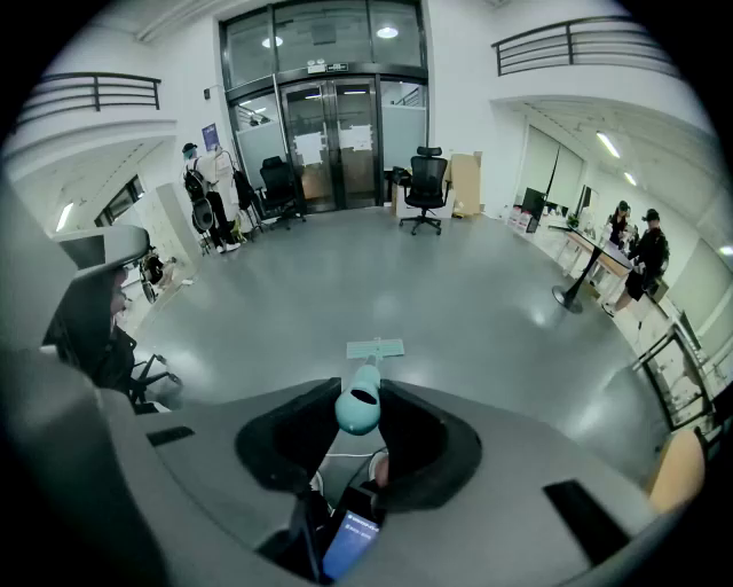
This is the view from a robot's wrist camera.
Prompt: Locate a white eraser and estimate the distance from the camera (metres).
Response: I can't answer that: there isn't a white eraser in the photo.

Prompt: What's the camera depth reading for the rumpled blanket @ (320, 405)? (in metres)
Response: I don't see a rumpled blanket.

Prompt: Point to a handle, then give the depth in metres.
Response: (359, 407), 0.09 m

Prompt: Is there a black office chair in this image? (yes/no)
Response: yes

